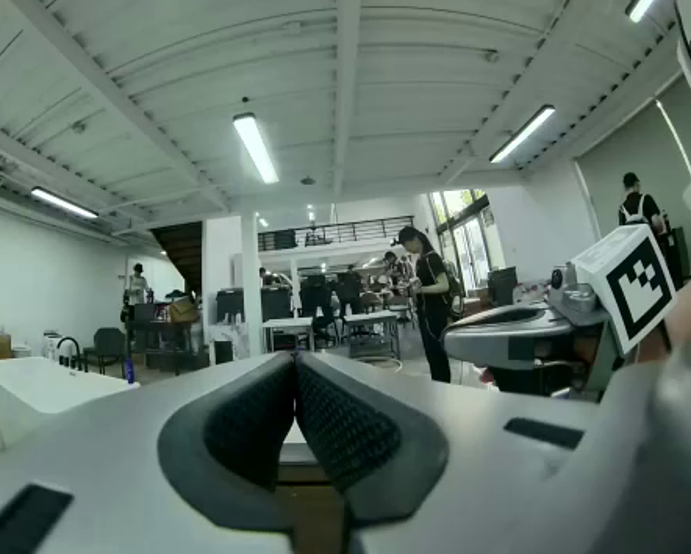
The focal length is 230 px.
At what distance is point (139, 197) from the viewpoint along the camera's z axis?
2993mm

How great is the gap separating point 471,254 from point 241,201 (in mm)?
7235

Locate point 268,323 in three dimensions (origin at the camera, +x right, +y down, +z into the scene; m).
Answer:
(-1.233, 0.780, 3.748)

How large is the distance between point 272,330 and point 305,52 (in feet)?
12.451

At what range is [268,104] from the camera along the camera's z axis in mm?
1869

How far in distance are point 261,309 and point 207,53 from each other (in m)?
3.774

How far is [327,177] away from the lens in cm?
374.8

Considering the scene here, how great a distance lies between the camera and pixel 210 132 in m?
2.042

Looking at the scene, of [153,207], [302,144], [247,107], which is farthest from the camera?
[153,207]

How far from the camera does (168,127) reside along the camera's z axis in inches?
68.89

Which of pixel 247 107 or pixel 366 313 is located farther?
pixel 366 313

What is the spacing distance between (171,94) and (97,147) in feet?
4.552

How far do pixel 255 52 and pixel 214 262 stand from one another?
12.854 feet

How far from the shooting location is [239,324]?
341.6 cm

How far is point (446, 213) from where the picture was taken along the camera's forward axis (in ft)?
27.569

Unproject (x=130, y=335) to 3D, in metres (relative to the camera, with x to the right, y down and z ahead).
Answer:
(-3.951, 1.304, 3.379)

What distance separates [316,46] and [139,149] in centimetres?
237.8

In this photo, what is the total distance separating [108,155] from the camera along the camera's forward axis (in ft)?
5.841

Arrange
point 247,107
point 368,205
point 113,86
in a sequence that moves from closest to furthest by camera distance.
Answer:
point 113,86, point 247,107, point 368,205

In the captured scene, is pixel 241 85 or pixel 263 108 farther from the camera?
pixel 263 108

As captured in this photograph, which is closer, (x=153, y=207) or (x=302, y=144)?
(x=302, y=144)

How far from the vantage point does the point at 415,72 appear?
179.3cm

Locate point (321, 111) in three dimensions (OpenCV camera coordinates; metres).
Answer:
(-0.192, -1.741, 2.150)
